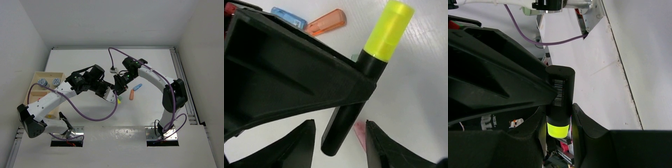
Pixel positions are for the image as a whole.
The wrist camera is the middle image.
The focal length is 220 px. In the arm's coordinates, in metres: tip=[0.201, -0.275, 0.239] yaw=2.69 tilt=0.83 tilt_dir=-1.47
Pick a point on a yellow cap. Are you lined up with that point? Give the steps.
Yellow cap: pixel (390, 28)
Spot straight below the gripper: (338, 125)
Gap right in the picture ≈ 0.037 m
Gap up in the picture ≈ 0.060 m
Picture right, in the arm's axes = (cos(yaw), sin(yaw)) = (cos(2.69), sin(2.69)) = (-0.900, 0.436)
Picture up, in the arm's axes = (-sin(yaw), cos(yaw)) = (-0.436, -0.900)
Move = gap right × picture right + gap up × picture up = 0.037 × (-0.900, 0.436) + 0.060 × (-0.436, -0.900) = (-0.059, -0.038) m
Target = tip + move = (0.201, -0.275) + (-0.059, -0.038) = (0.142, -0.313) m
Length of the move = √((-0.059)² + (-0.038)²) = 0.070 m
Lined up (within 0.02 m)? 0.070 ≥ 0.02, so no
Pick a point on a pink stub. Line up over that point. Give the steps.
Pink stub: pixel (360, 131)
Spot straight below the gripper: (338, 125)
Gap right in the picture ≈ -0.090 m (as if seen from straight overhead; perspective puts the point's pixel right of the landing spot)
Gap up in the picture ≈ -0.088 m
Picture right, in the arm's axes = (cos(yaw), sin(yaw)) = (cos(2.69), sin(2.69)) = (-0.900, 0.436)
Picture up, in the arm's axes = (-sin(yaw), cos(yaw)) = (-0.436, -0.900)
Move = gap right × picture right + gap up × picture up = -0.090 × (-0.900, 0.436) + (-0.088) × (-0.436, -0.900) = (0.119, 0.040) m
Target = tip + move = (0.201, -0.275) + (0.119, 0.040) = (0.320, -0.235) m
Length of the move = √(0.119² + 0.040²) = 0.126 m
Lined up before moving (within 0.02 m)? 0.126 ≥ 0.02, so no
